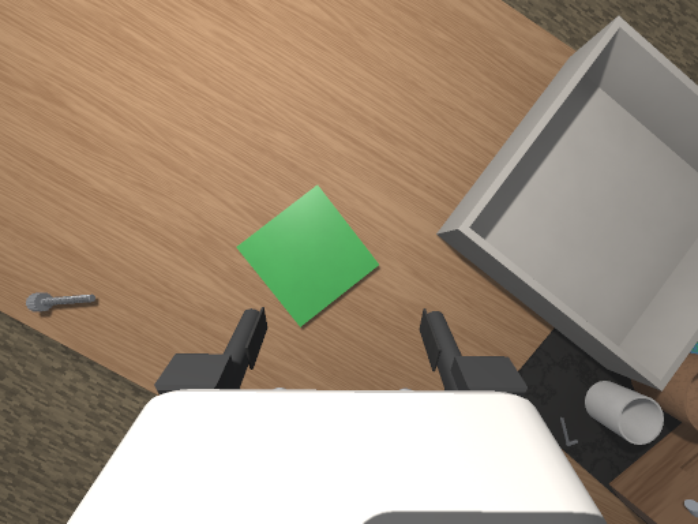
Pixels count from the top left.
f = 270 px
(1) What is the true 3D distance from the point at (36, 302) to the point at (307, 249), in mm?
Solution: 273
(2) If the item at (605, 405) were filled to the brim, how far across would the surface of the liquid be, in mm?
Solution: 47
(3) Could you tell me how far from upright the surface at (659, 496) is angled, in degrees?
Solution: 0
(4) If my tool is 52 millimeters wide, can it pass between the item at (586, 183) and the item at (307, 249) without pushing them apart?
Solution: yes
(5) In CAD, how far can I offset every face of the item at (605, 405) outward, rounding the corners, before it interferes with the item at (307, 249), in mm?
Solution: 290
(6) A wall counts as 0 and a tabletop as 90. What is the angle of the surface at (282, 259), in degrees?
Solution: 90
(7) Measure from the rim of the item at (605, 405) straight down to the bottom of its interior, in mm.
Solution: 36
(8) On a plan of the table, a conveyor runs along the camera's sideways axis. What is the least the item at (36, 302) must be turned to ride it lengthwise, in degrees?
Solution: 4
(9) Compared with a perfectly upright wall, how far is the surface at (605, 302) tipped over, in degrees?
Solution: 90
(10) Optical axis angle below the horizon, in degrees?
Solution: 87
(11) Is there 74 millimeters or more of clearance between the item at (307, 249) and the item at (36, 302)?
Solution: yes
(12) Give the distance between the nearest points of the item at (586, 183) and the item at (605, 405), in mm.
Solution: 13
